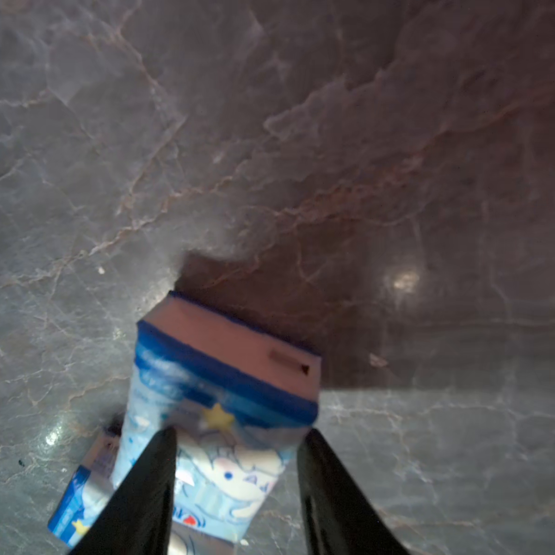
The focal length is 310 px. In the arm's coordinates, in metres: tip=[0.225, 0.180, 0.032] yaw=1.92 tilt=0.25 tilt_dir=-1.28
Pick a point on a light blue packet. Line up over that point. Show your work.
Light blue packet: pixel (217, 384)
Going straight down, the gripper lands at: (234, 449)
Error right in the picture ≈ -0.004 m
Error up in the picture ≈ 0.026 m
Picture right, in the arm's axes = (cos(yaw), sin(yaw)) = (cos(1.92), sin(1.92)) = (-0.342, 0.940)
Picture up, in the arm's axes = (-sin(yaw), cos(yaw)) = (-0.940, -0.342)
Move = error right * picture right + error up * picture up = -0.004 * (-0.342, 0.940) + 0.026 * (-0.940, -0.342) = (-0.023, -0.013) m
New position = tip + move = (0.225, 0.180) + (-0.023, -0.013) = (0.202, 0.167) m
Length of the move = sqrt((-0.023)^2 + (-0.013)^2) = 0.026 m
Lined up to begin with (within 0.02 m)? 0.026 >= 0.02, so no
